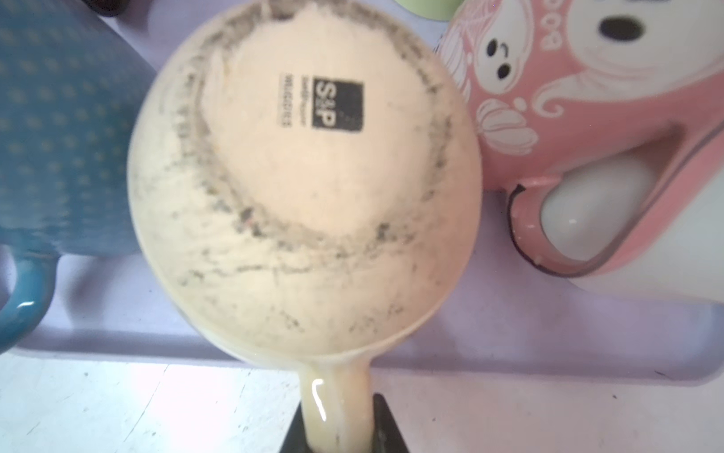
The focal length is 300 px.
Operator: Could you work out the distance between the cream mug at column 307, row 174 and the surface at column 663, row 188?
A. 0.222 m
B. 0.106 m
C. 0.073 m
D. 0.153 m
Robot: B.
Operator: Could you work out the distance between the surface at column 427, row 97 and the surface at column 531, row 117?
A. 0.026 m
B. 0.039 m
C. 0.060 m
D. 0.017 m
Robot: C.
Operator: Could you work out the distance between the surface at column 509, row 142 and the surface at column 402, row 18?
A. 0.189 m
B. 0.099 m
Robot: B.
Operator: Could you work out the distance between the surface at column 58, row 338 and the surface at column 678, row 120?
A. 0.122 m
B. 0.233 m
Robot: B.
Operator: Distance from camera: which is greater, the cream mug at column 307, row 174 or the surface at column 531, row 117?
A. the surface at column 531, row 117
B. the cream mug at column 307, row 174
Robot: A.
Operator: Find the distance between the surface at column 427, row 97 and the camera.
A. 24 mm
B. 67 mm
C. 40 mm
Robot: B.
